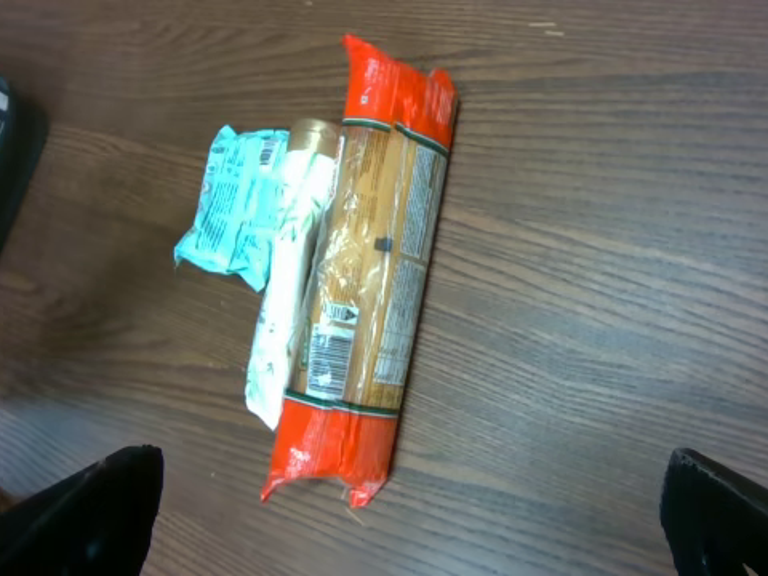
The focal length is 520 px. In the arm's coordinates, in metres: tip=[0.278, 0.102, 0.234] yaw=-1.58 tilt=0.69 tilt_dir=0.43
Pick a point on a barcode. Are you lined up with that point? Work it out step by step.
Barcode: pixel (333, 338)
Where the gripper would land if lowered vertically: (540, 410)
Gap right in the image ≈ -0.118 m
Gap up in the image ≈ 0.043 m
Image right, in the arm's axes = (cos(yaw), sin(yaw)) = (cos(-1.58), sin(-1.58)) = (-0.009, -1.000)
Image up, in the arm's axes = (-sin(yaw), cos(yaw)) = (1.000, -0.009)
Move = gap right × image right + gap up × image up = -0.118 × (-0.009, -1.000) + 0.043 × (1.000, -0.009) = (0.044, 0.118) m
Goal = tip + move = (0.278, 0.102) + (0.044, 0.118) = (0.322, 0.220) m
Distance to move = √(0.044² + 0.118²) = 0.126 m
Lined up (within 0.02 m)? 0.126 ≥ 0.02, so no
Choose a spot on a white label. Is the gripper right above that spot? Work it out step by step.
White label: pixel (407, 293)
Where the gripper would land if lowered vertically: (540, 410)
Gap right in the image ≈ -0.082 m
Gap up in the image ≈ 0.074 m
Image right, in the arm's axes = (cos(yaw), sin(yaw)) = (cos(-1.58), sin(-1.58)) = (-0.009, -1.000)
Image up, in the arm's axes = (-sin(yaw), cos(yaw)) = (1.000, -0.009)
Move = gap right × image right + gap up × image up = -0.082 × (-0.009, -1.000) + 0.074 × (1.000, -0.009) = (0.075, 0.081) m
Goal = tip + move = (0.278, 0.102) + (0.075, 0.081) = (0.353, 0.183) m
Distance to move = √(0.075² + 0.081²) = 0.110 m
Lined up (within 0.02 m)? 0.110 ≥ 0.02, so no
